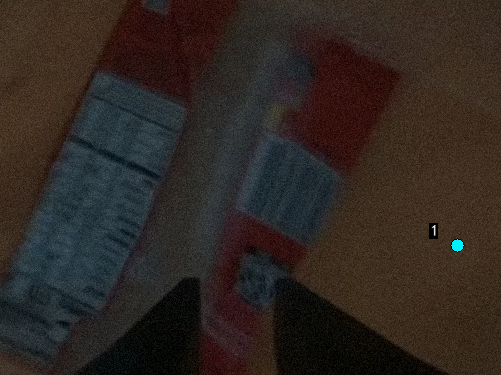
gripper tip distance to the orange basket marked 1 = 12 centimetres
